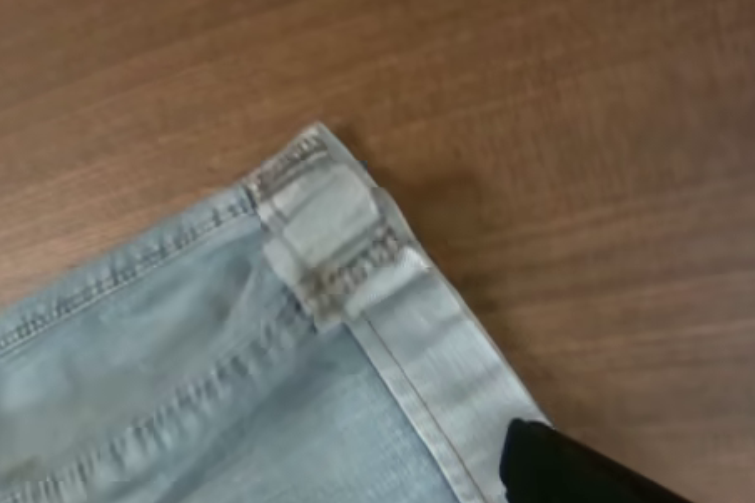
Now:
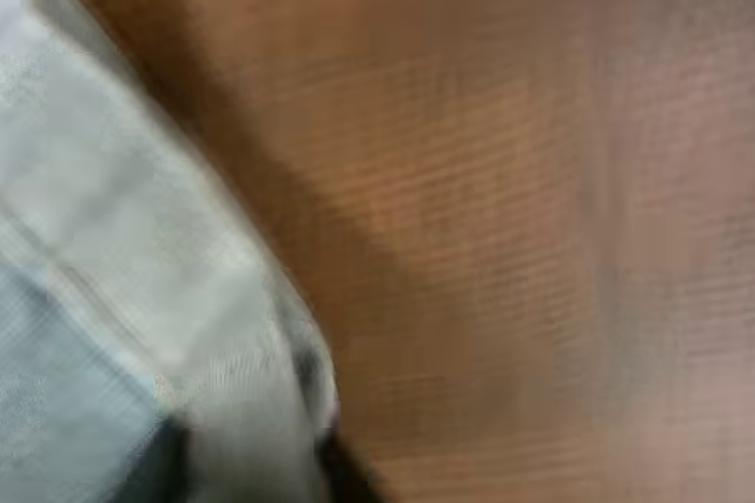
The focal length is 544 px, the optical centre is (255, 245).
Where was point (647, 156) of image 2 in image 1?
out of view
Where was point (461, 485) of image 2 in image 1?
out of view
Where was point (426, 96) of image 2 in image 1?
[689, 449]
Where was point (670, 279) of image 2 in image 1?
out of view
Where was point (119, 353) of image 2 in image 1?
out of view
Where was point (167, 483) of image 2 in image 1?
on the gripper
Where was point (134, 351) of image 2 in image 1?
out of view
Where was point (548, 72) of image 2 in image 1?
out of view
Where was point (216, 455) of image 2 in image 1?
out of view
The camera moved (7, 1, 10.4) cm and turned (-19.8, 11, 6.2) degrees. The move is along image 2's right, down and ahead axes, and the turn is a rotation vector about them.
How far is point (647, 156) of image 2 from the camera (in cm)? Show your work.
In image 1: out of view, so can't triangulate
Estimated depth ≈ 8.1 cm
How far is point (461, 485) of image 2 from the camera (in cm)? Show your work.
In image 1: out of view, so can't triangulate
Estimated depth ≈ 9.8 cm
